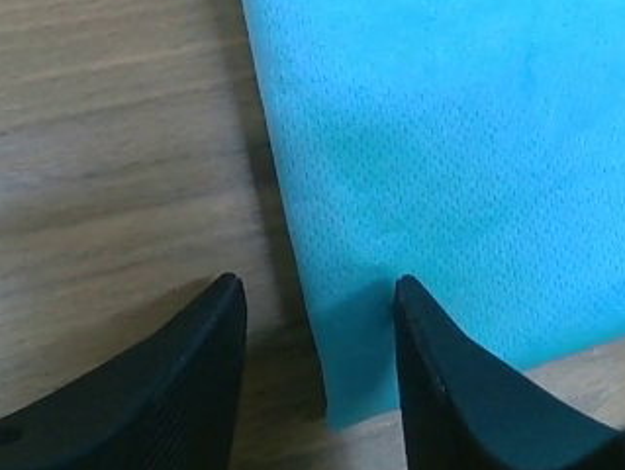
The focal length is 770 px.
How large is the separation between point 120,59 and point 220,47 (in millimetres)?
20

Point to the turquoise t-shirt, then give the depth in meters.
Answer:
[578,12], 0.159 meters

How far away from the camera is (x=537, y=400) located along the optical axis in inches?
3.37

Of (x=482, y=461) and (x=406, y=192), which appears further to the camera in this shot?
(x=406, y=192)

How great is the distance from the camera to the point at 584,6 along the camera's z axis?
0.524ft

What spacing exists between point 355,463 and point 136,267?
6.0 cm

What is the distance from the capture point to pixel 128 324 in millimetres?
150

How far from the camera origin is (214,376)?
11.4 cm

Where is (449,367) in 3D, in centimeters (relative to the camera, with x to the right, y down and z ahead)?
(1.7, 1.7, 9.7)

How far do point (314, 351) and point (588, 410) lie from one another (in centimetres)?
6.7

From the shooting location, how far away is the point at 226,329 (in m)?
0.124

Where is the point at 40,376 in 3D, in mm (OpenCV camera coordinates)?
(-51, 26, 146)

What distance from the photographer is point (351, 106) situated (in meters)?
0.148

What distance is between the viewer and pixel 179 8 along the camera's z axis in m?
0.153

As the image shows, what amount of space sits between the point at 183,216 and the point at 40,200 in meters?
0.027

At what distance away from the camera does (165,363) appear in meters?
0.101

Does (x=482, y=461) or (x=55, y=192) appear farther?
(x=55, y=192)
